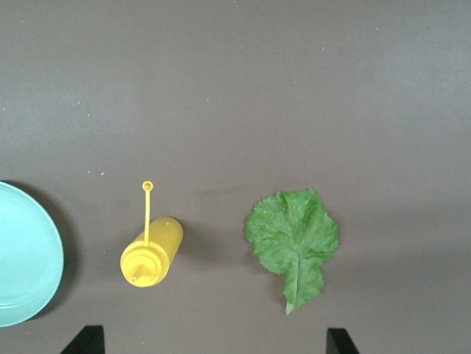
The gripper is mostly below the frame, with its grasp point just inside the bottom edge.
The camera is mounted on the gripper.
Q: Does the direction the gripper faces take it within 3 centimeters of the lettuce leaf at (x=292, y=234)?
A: no
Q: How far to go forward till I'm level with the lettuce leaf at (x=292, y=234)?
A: approximately 333 millimeters
